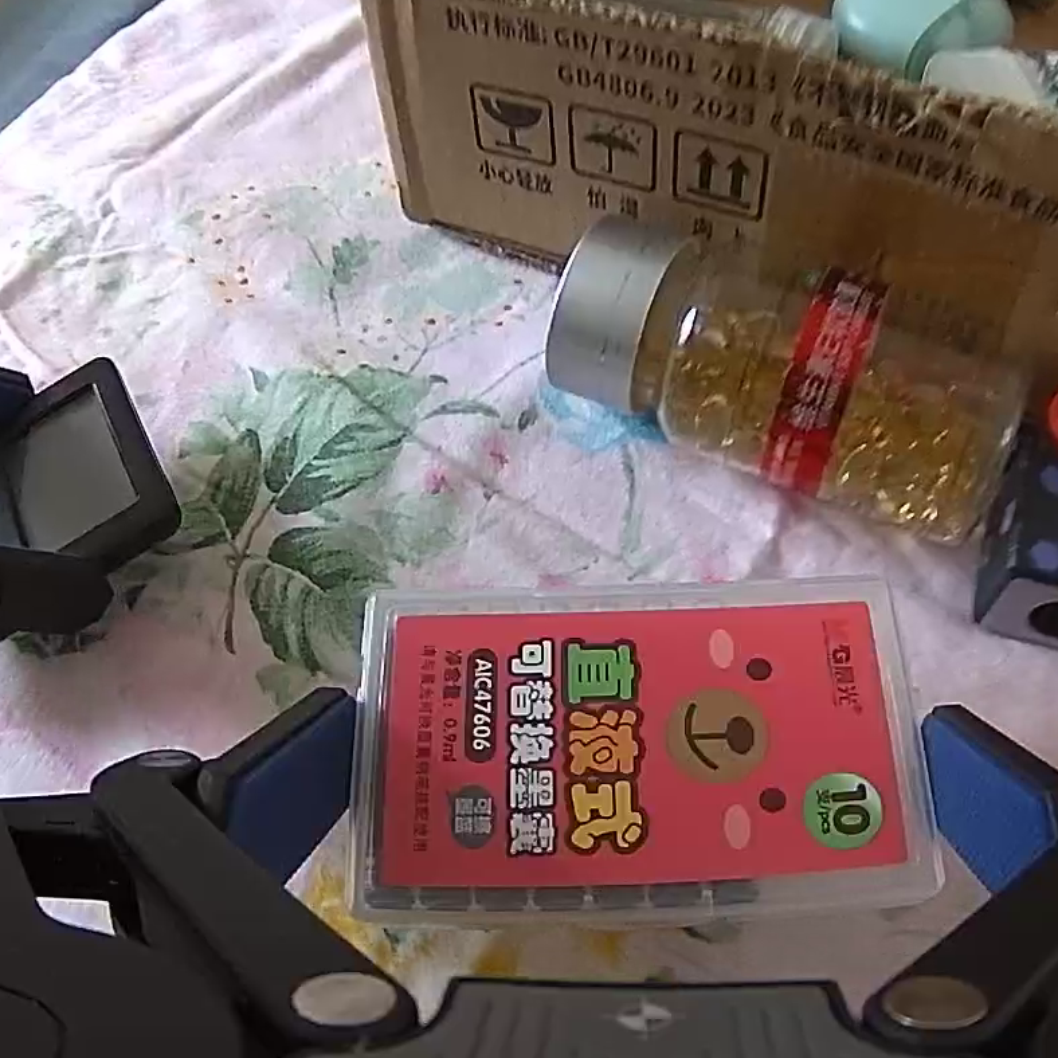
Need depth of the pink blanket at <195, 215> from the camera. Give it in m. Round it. Around 0.25 m.
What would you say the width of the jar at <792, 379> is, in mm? Around 41 mm.
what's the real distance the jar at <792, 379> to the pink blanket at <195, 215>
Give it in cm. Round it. Around 18 cm.
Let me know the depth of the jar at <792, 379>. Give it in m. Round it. Around 0.18 m.
